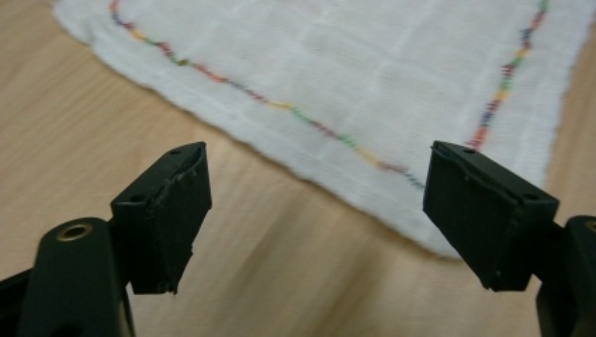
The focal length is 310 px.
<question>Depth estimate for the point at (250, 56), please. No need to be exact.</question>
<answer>Seen from the camera, the point at (250, 56) lies at a depth of 18 centimeters.</answer>
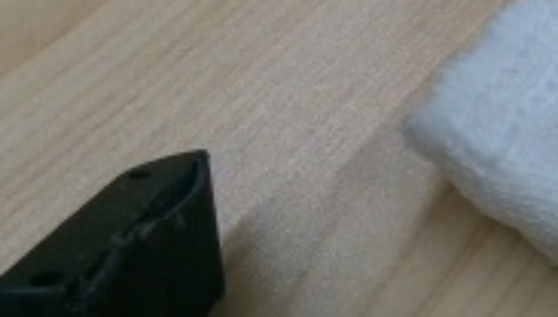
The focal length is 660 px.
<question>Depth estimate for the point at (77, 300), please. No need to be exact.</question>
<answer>Seen from the camera, the point at (77, 300) lies at a depth of 7 centimeters.</answer>
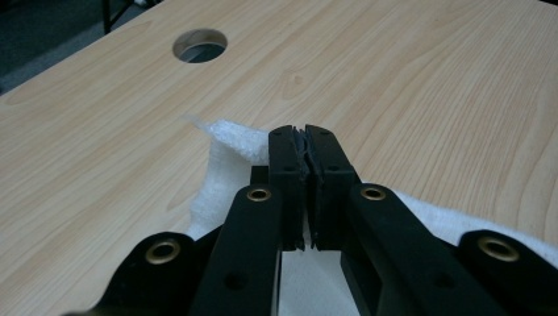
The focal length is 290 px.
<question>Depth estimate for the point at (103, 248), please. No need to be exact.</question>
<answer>Seen from the camera, the point at (103, 248) lies at a depth of 16 centimeters.</answer>
